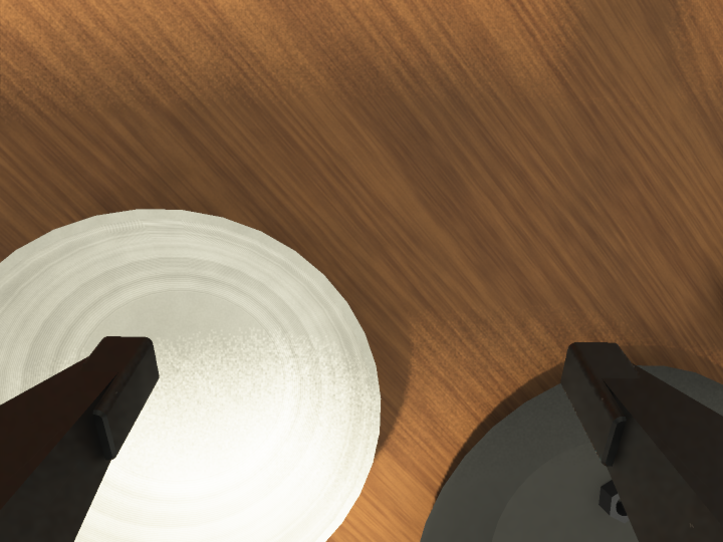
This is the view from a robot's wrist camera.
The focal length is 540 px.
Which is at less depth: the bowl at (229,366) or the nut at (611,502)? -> It's the bowl.
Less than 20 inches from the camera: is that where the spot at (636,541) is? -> yes
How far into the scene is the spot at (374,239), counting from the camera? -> 8.3 inches from the camera.
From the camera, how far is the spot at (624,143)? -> The camera is 8.7 inches from the spot at (624,143).
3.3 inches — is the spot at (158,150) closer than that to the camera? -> no
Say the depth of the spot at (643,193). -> About 9.0 inches.
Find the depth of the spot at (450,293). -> Close to 8.7 inches.
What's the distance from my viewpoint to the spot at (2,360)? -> About 7.0 inches.
